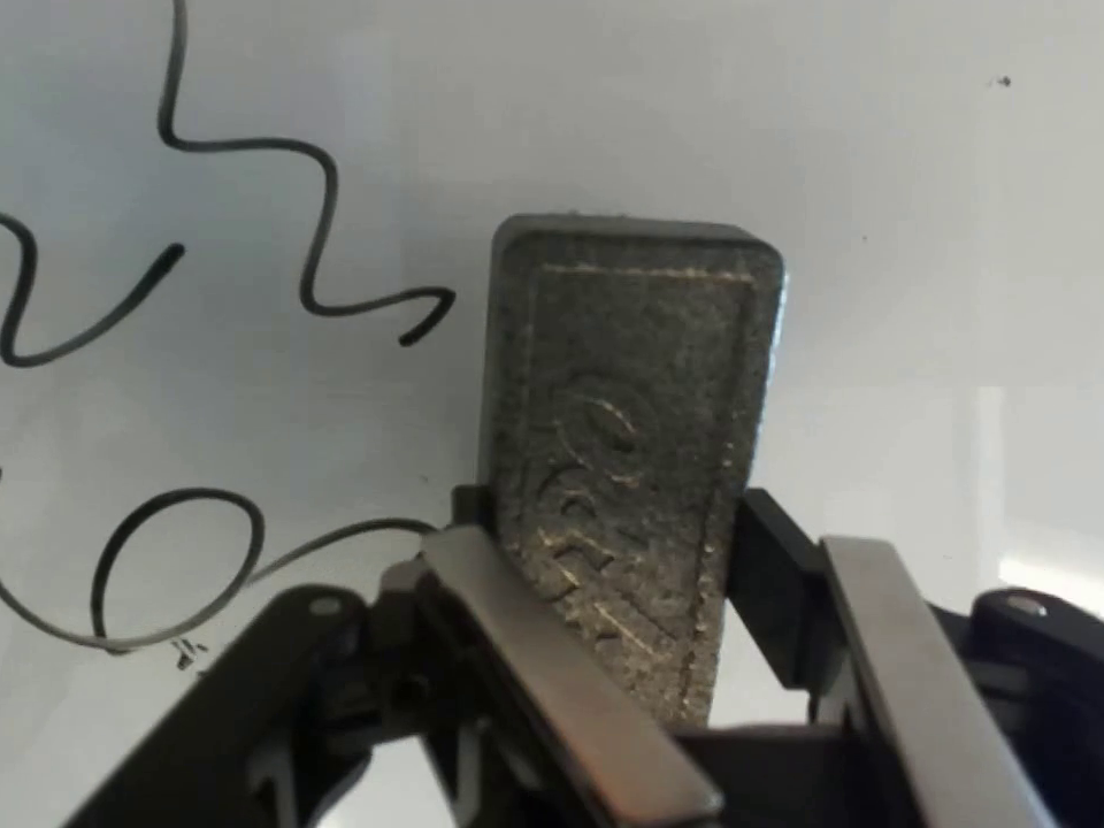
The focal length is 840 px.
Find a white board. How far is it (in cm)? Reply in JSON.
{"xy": [907, 133], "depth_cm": 22.7}
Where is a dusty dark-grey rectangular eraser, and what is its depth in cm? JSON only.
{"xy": [631, 317], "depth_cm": 15.5}
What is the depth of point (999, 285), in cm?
23.3
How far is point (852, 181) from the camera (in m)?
0.226
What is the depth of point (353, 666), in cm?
10.8
